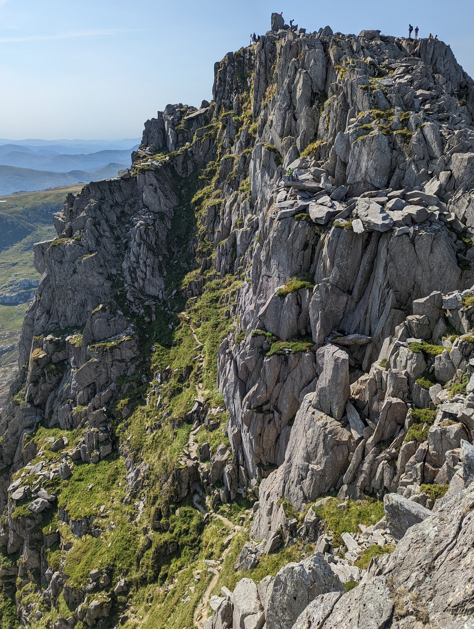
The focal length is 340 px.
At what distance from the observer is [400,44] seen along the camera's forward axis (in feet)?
199

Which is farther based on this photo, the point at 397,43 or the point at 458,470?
the point at 397,43

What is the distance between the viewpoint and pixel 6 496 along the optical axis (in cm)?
7250

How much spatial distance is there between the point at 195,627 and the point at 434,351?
31.3 metres

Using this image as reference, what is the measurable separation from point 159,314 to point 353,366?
51.4 m

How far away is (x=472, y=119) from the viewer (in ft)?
161

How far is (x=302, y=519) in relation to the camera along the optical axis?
28484 millimetres

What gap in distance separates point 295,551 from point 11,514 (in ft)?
181

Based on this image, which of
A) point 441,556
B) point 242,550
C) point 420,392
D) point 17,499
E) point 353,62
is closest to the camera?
point 441,556

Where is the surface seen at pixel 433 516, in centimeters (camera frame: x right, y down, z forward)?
(802, 827, 1384)

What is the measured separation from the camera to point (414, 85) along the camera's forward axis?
45.2m

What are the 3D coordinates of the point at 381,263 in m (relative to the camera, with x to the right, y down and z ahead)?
(14.17, -5.07, 33.34)

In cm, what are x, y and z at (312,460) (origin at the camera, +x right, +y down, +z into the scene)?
(665, 1290, 2991)

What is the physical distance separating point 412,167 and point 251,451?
37.0 metres

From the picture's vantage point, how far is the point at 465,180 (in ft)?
108

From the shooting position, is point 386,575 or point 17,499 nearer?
point 386,575

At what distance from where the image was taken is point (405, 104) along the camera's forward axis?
43.3m

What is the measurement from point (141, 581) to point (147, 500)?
910 centimetres

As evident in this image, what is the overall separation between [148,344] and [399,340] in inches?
2102

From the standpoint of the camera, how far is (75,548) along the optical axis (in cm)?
4906

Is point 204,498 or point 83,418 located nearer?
point 204,498

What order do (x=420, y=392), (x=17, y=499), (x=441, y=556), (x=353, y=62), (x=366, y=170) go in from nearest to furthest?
1. (x=441, y=556)
2. (x=420, y=392)
3. (x=366, y=170)
4. (x=353, y=62)
5. (x=17, y=499)

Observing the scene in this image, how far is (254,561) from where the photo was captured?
2888 cm
